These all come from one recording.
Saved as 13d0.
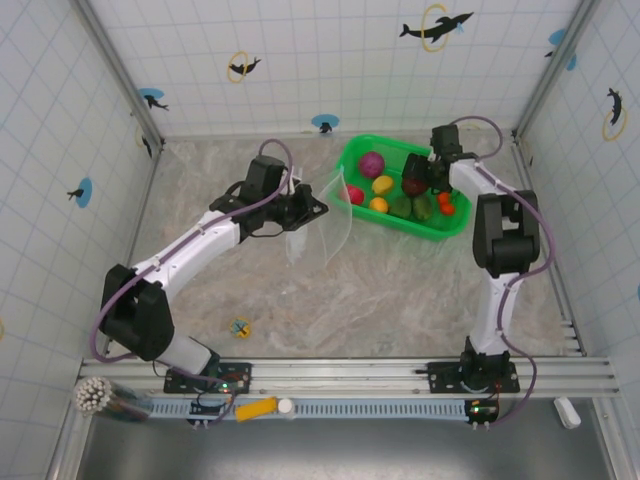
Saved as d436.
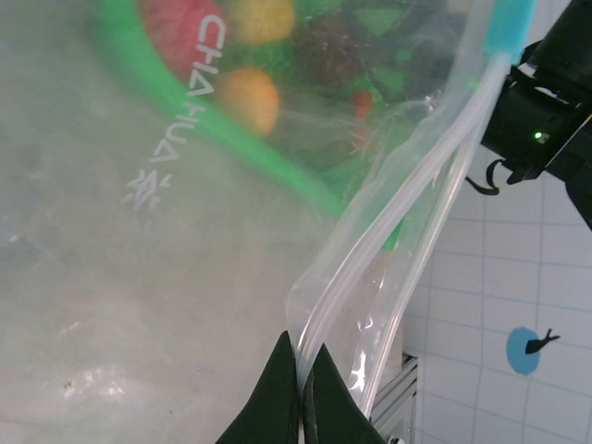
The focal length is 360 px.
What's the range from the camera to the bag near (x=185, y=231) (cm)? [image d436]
29.4cm
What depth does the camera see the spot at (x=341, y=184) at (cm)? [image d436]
38.6cm
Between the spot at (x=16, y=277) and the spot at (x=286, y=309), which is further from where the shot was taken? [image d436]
the spot at (x=286, y=309)
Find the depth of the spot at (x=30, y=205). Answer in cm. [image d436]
21.1cm
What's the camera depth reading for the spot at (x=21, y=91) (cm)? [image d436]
20.5cm
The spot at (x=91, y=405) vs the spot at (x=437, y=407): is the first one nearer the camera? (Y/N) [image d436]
Y
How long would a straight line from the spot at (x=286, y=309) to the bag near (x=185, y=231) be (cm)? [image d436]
15.3cm
